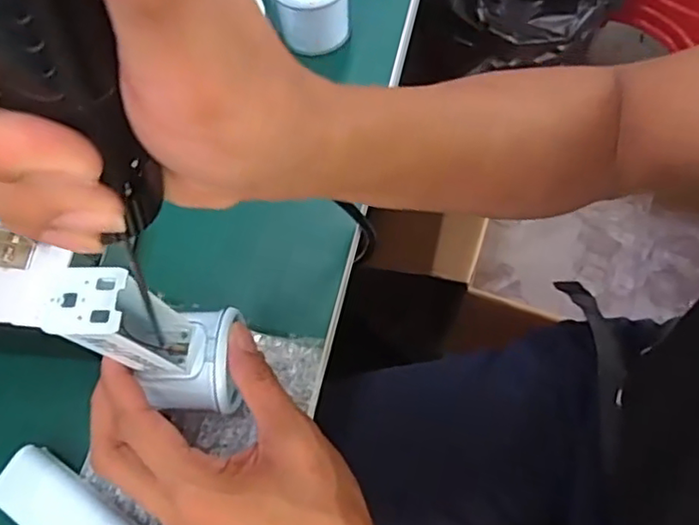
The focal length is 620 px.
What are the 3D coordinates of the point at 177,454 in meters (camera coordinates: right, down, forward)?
(-0.080, 0.088, 0.295)

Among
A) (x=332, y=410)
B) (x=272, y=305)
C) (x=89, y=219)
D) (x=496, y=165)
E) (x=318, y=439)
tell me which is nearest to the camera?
(x=89, y=219)

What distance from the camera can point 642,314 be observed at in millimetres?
1121

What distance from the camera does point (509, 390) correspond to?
1.598ft

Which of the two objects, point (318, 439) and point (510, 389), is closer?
point (318, 439)

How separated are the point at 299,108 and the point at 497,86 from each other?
0.138 meters

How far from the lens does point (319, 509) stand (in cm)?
30.2

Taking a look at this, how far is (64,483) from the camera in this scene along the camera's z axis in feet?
1.122

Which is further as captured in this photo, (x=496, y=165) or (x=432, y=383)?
(x=432, y=383)

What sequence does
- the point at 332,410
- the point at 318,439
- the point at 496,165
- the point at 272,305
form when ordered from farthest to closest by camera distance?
the point at 332,410
the point at 272,305
the point at 318,439
the point at 496,165

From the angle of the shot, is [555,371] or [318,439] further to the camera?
[555,371]

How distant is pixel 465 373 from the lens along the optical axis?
19.50 inches

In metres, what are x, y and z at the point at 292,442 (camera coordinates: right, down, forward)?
(-0.028, 0.087, 0.313)

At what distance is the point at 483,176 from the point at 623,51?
130.4cm

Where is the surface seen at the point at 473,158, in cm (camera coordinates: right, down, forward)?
(5.1, -4.4, 25.3)

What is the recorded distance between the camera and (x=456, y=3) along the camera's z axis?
2.105 feet

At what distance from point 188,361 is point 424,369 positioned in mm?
229

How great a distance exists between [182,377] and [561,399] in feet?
0.978

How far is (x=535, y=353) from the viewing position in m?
0.502

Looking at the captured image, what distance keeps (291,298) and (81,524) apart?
16.7 cm

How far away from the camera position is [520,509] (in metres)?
0.484

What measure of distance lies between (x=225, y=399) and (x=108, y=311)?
0.114 meters

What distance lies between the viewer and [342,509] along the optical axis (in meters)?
0.308
